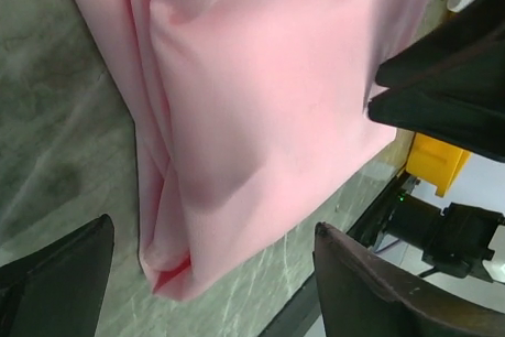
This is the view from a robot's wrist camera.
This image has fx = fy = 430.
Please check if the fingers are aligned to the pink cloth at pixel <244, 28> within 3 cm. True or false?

false

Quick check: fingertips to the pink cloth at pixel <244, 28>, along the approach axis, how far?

It's 55 mm.

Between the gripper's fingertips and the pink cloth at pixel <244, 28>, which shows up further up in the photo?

The pink cloth at pixel <244, 28> is further up in the photo.

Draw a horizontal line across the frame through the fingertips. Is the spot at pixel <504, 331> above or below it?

In the frame, the spot at pixel <504, 331> is below the fingertips.

